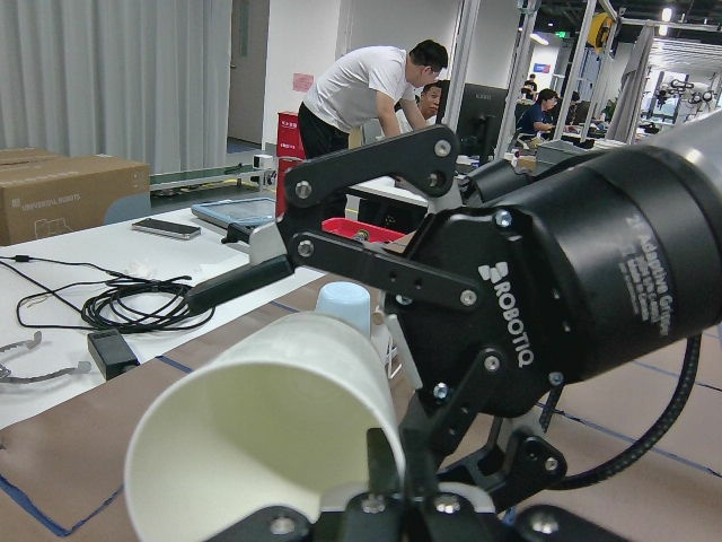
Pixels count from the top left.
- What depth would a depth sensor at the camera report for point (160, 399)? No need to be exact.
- 17 cm
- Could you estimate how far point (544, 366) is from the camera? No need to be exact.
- 19 cm
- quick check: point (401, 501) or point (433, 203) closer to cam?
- point (401, 501)
